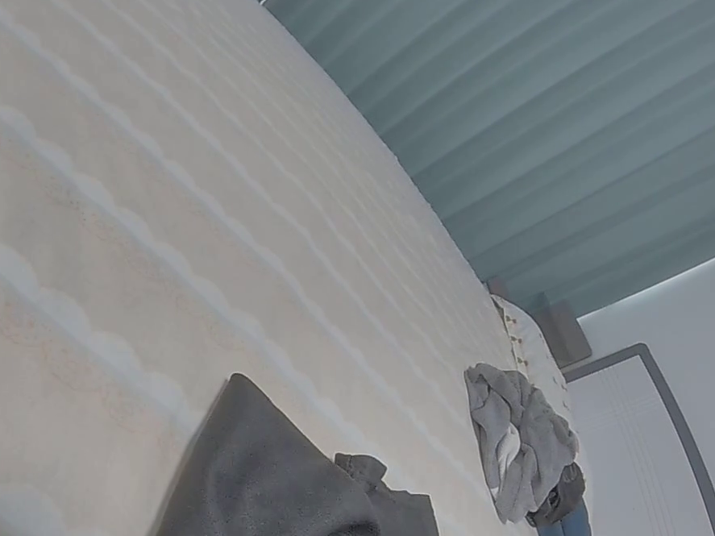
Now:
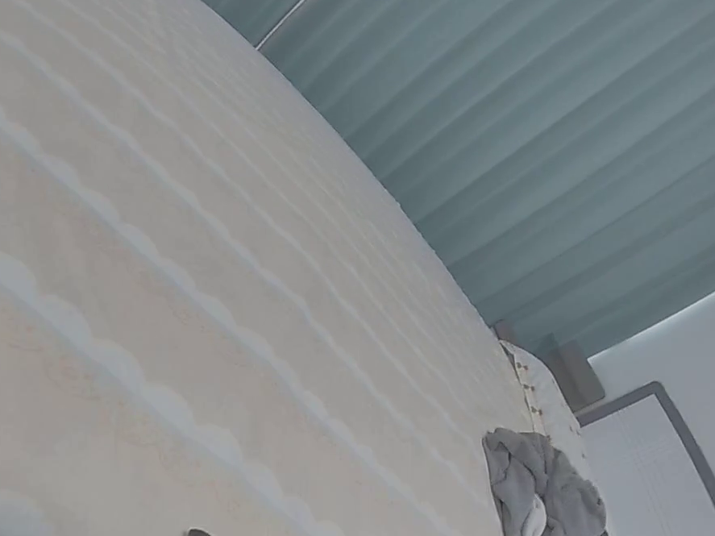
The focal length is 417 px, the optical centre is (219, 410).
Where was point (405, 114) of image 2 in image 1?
[405, 71]
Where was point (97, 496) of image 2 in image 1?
[167, 347]
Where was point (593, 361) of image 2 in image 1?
[582, 321]
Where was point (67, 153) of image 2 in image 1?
[121, 103]
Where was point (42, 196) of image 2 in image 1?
[108, 136]
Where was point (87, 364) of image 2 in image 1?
[154, 260]
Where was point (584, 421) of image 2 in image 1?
[569, 378]
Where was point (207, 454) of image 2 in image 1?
[239, 333]
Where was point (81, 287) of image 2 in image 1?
[144, 206]
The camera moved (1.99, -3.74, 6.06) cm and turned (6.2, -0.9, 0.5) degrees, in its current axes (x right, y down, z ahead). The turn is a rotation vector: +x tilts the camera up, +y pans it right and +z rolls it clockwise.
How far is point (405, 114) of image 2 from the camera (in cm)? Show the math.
Same point in image 1: (405, 71)
Lens distortion: too large to triangulate
Depth ≈ 106.0 cm
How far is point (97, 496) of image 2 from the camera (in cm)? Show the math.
Same point in image 1: (167, 347)
Lens distortion: small
Corrected for the turn = (167, 347) rotated by (-6.2, 0.9, -0.5) degrees = (174, 393)
Shift in y = 393 − 496 = -103 px
Pixels from centre = 393 − 410 = -17 px
Depth = (focal length × move down − pixels from centre × move ahead) / shift = (417 × (-3.74) − (-17) × 6.06) / (-103) = (-1559.58 − (-103.02)) / (-103) = -1456.56 / (-103) = 14.1 cm
